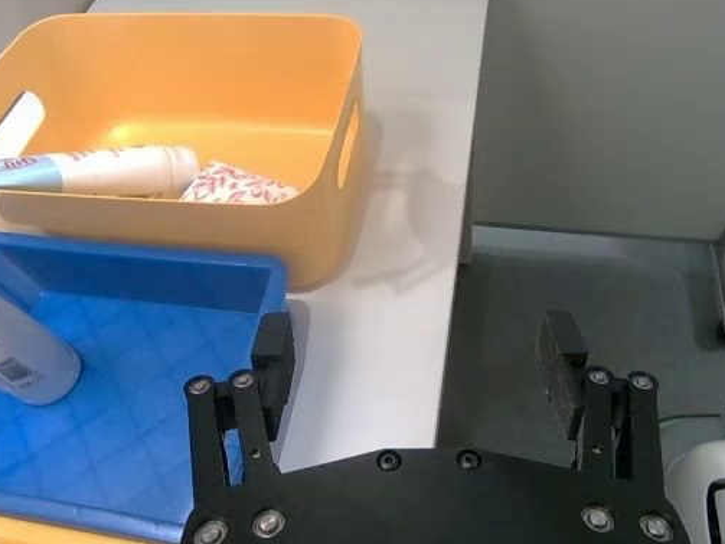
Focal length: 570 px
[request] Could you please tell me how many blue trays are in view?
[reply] There is one blue tray in view.
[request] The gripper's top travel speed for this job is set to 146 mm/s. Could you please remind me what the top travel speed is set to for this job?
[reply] 146 mm/s
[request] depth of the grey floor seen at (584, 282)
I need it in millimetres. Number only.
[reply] 1351
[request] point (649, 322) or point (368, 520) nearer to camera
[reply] point (368, 520)
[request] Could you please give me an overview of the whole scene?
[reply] A black two-fingered gripper is held open over the edge of a pale table. On the left side of the view are an orange-yellow bin holding a tube-like item and a red-and-white patterned item, and a blue container with a pale cylindrical item in it. A grey floor is visible to the right of the table.
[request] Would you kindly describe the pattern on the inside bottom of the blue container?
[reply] It has a diamond-like pattern of crossing diagonal lines.
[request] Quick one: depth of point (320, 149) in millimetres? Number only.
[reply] 506
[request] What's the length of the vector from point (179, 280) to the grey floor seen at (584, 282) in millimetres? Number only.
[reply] 1144
